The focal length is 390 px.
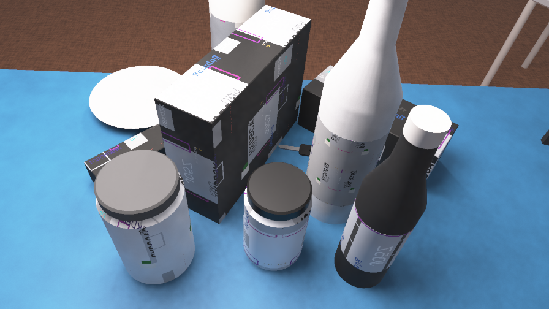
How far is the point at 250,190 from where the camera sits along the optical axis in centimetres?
37.5

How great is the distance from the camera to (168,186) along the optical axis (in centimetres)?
34.5

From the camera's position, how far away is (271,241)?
0.393 m

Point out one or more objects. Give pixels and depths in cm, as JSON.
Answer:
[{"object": "jar", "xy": [146, 214], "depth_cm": 33.2}, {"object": "box", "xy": [234, 108], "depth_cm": 38.8}, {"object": "key", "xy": [301, 149], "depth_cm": 57.2}, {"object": "bottle", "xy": [390, 201], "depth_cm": 33.0}]

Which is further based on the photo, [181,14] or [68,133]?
[181,14]

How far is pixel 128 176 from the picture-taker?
0.349 metres

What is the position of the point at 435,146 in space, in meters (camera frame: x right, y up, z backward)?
(0.119, 0.006, -0.291)

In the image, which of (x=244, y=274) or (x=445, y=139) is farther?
(x=445, y=139)

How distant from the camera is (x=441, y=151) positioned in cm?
49.0

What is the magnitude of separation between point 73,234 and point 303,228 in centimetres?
27.4

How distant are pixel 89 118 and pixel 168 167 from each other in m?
0.300

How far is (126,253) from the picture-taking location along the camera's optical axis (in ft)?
1.233

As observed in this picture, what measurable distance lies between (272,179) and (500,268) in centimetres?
30.3

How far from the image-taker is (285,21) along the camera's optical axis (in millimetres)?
481

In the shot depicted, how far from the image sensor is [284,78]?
48.5 centimetres

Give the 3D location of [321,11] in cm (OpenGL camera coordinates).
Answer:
(25.5, 76.6, -211.4)

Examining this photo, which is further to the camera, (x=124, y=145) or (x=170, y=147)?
(x=124, y=145)

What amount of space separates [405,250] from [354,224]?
0.135m
